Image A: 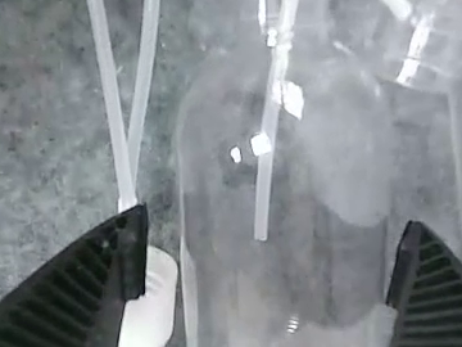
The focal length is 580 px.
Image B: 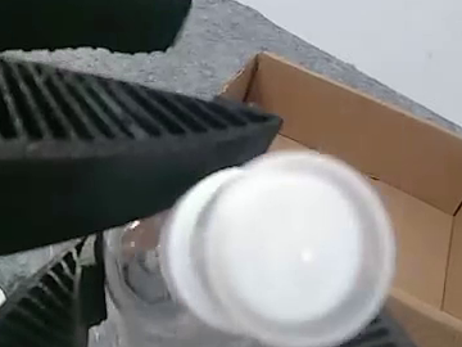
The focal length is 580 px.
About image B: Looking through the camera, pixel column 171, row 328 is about 4.8 inches away.
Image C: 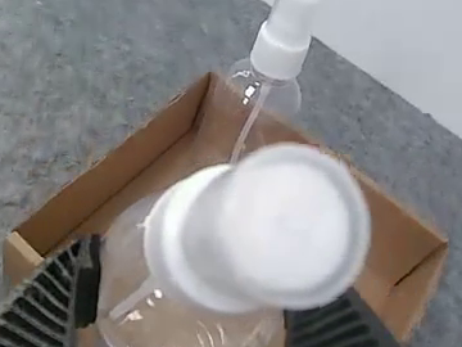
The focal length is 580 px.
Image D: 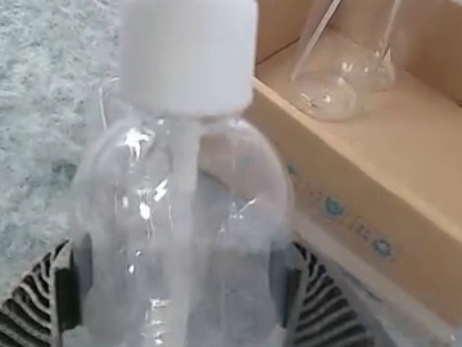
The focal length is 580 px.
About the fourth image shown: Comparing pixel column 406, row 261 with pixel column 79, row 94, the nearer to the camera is pixel column 406, row 261.
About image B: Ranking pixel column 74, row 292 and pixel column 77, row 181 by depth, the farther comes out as pixel column 74, row 292.
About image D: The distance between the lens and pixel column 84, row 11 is 12.7 inches.
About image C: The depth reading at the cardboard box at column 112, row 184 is 11.9 inches.
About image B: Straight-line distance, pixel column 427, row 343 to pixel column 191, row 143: 9.8 inches.
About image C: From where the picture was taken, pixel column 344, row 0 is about 16.3 inches away.
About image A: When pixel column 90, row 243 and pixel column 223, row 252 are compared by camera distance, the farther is pixel column 223, row 252.
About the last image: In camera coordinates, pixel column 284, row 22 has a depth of 12.5 inches.
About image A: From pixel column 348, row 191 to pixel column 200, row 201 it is 1.4 inches.
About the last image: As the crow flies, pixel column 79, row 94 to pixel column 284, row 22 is 4.7 inches.
